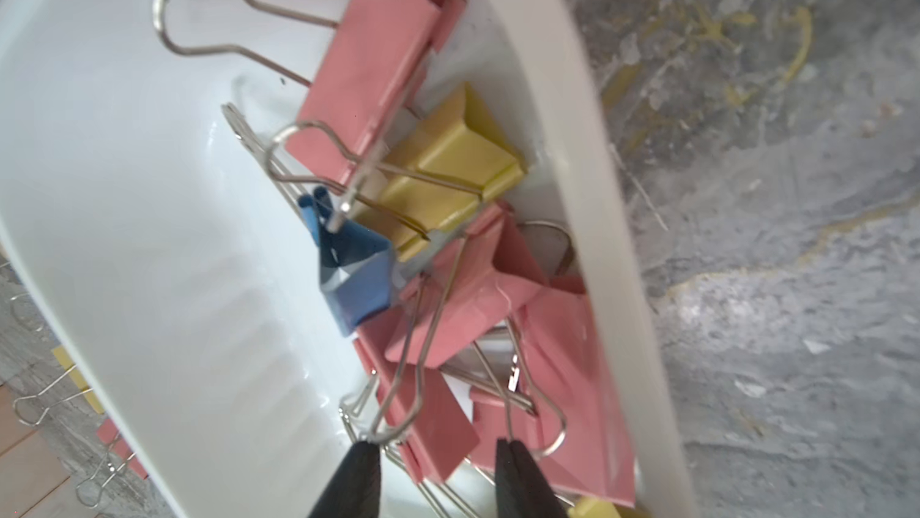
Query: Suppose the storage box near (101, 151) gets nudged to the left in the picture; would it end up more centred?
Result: no
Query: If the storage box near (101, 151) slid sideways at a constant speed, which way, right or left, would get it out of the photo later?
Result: right
